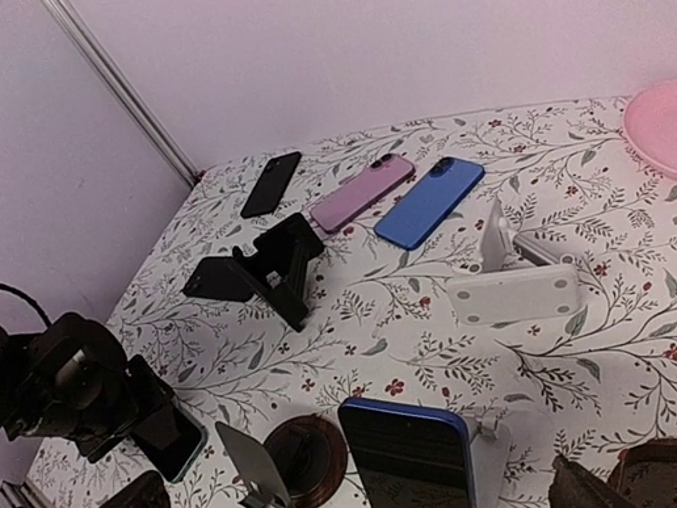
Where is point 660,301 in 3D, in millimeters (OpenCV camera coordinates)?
(272, 38, 309)

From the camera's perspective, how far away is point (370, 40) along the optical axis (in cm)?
58.5

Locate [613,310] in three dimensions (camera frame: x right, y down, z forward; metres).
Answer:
(0.233, 0.047, 0.328)

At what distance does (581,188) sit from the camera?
431mm

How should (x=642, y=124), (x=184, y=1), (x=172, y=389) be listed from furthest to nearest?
(x=184, y=1)
(x=172, y=389)
(x=642, y=124)

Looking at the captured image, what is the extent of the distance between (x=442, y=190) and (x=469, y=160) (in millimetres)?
68

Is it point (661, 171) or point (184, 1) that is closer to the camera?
point (661, 171)

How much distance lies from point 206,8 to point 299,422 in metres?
0.618

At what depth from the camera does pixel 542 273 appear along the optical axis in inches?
12.43

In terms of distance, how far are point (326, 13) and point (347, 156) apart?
22.3cm

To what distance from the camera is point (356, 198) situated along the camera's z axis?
1.928 ft

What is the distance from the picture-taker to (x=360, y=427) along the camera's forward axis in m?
0.222

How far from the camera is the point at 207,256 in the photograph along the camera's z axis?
2.186 feet

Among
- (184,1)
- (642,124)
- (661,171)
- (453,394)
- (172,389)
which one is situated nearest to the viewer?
(453,394)

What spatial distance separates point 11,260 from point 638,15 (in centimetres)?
99.6

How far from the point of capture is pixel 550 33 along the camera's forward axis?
47.9 cm

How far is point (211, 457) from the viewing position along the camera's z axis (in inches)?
16.50

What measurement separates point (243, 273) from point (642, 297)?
398 mm

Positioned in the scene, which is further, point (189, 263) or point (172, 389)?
point (189, 263)

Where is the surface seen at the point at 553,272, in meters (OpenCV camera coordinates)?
(0.162, 0.013, 0.312)

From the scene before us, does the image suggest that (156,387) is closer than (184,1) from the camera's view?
Yes

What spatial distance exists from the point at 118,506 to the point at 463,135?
597mm

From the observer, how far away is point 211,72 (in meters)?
0.724
